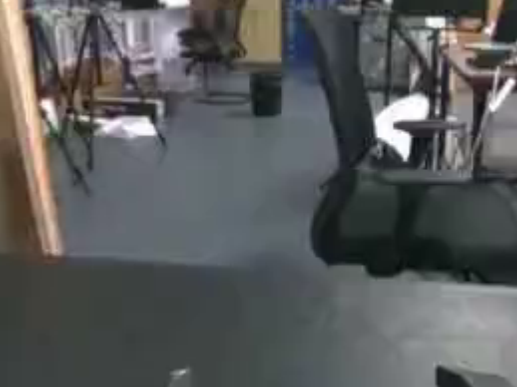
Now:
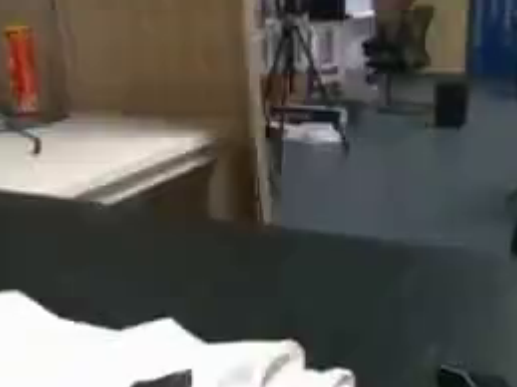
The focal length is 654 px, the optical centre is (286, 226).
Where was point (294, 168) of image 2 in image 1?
[107, 166]
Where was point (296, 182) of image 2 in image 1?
[109, 181]
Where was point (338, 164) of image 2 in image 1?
[154, 160]
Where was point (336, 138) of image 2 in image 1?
[152, 132]
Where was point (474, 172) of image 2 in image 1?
[287, 161]
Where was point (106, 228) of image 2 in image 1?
out of view
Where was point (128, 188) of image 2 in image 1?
out of view
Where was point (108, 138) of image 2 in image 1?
out of view
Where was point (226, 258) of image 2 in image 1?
out of view
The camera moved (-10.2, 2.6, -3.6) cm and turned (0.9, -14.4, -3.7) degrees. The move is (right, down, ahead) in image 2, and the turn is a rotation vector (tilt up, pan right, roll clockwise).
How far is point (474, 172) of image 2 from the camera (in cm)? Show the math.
Match in image 1: (287, 161)
Lens distortion: small
Corrected for the turn = (287, 161) rotated by (-0.9, 14.4, 3.7) degrees = (459, 175)
Disparity in x = 459 - 474 = -15 px
Pixels from centre = 459 - 286 = 173 px
Depth = (focal length * move right - pixels from centre * move ahead) / disparity = (654 * (-10.2) - 173 * (-3.6)) / (-15) = (-6670.8 - (-622.8)) / (-15) = -6048 / (-15) = 403.2 cm
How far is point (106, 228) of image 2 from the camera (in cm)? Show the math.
Match in image 1: out of view, so can't triangulate
Estimated depth ≈ 78.5 cm
